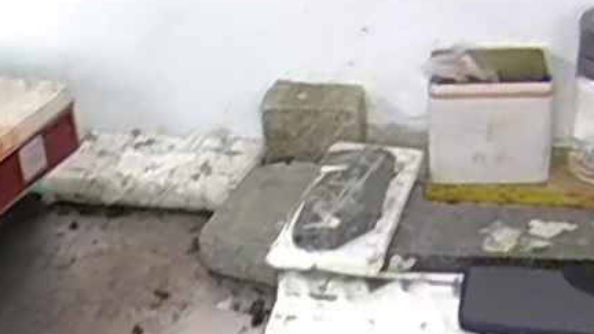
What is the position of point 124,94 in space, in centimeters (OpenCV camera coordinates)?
(-22.6, -9.6, 119.1)

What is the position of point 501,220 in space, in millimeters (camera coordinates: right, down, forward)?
(188, 49, 835)

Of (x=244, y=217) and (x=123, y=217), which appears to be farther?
(x=123, y=217)

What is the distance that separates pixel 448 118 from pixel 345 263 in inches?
7.85

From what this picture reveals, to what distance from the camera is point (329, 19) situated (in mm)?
988

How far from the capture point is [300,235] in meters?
0.798

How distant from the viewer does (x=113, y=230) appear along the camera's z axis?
0.970 metres

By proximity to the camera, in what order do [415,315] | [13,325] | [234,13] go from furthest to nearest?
[234,13] → [13,325] → [415,315]

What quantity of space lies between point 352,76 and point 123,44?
32.2cm

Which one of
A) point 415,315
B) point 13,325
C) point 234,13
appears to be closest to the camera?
point 415,315

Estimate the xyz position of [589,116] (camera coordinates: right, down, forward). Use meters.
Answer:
(0.305, -0.053, 0.942)

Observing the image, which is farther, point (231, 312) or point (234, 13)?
point (234, 13)

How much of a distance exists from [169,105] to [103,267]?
318 mm

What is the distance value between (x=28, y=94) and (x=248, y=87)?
31.6 cm

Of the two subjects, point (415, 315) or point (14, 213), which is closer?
point (415, 315)

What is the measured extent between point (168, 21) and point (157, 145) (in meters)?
0.159

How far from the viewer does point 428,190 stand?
94.4 cm

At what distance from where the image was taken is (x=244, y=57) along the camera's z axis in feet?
3.533

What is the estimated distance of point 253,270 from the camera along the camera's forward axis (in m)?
0.868

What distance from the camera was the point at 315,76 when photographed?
41.03 inches

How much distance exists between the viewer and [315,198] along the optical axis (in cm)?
84.5

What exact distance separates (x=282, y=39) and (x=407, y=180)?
25.2 cm

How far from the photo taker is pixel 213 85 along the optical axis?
1126mm
